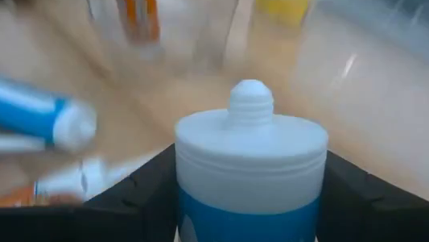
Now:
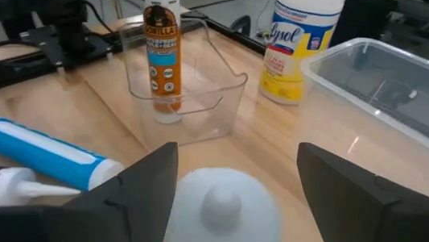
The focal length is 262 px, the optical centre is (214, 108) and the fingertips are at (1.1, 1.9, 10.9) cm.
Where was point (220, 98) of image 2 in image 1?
[206, 20]
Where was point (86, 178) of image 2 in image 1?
[48, 129]
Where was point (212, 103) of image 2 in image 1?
[198, 28]
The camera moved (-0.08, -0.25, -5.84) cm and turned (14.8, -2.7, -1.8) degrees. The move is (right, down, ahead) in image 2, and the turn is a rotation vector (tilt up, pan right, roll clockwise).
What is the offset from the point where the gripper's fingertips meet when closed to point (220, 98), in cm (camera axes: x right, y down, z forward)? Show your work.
Same point in image 1: (206, 20)
Lens distortion: small
Corrected for the turn = (206, 20) rotated by (-14.8, 2.7, 1.8) degrees = (220, 91)
Shift in y = 91 - 98 = -7 px, too small to triangulate
Depth by eye: about 37.1 cm
Right of the camera: about 0.8 cm
Down from the camera: about -1.6 cm
From the fingertips = (right, down, depth) - fingertips = (0.8, -1.6, 37.1) - (1.1, 1.9, 10.9) = (-0.3, -3.5, 26.2) cm
Would closing now pinch that exact spot? no
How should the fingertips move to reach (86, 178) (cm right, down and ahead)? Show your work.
Same point in image 1: (48, 129)
Lens distortion: small
Corrected for the turn = (48, 129) rotated by (-14.8, 2.7, 1.8) degrees = (55, 193)
Shift in x = 55 - 86 = -31 px
Pixels from centre = 55 - 214 = -159 px
Depth = (focal length * move right - pixels from centre * move ahead) / shift = (262 * (-0.08) - (-159) * (-5.84)) / (-31) = (-20.96 - 928.56) / (-31) = -949.52 / (-31) = 30.6 cm
Right of the camera: about -15.1 cm
Down from the camera: about 8.2 cm
From the fingertips = (right, down, depth) - fingertips = (-15.1, 8.2, 30.6) - (1.1, 1.9, 10.9) = (-16.2, 6.3, 19.7) cm
Would closing now pinch that exact spot? no
